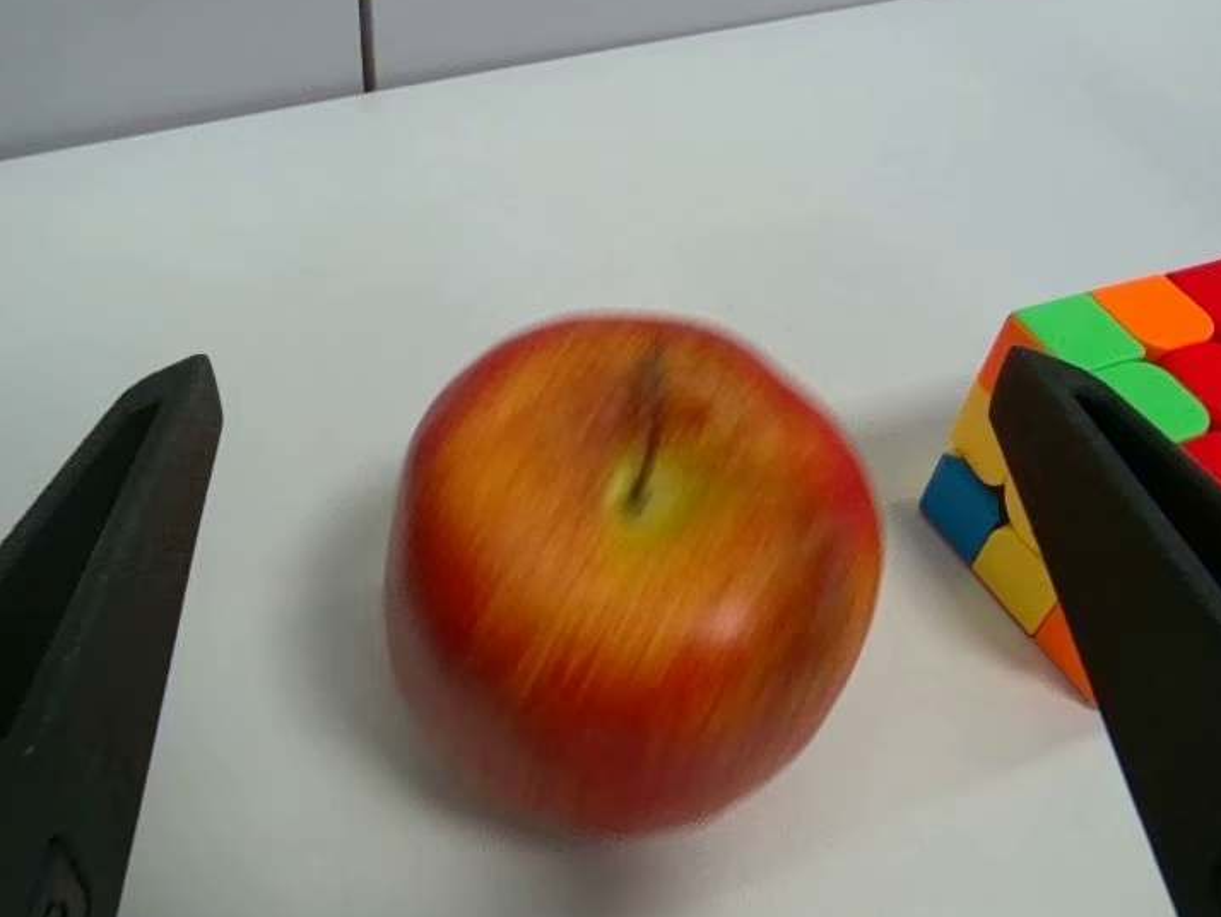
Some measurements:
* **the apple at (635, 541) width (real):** 7.2 cm.
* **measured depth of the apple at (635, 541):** 15.5 cm.
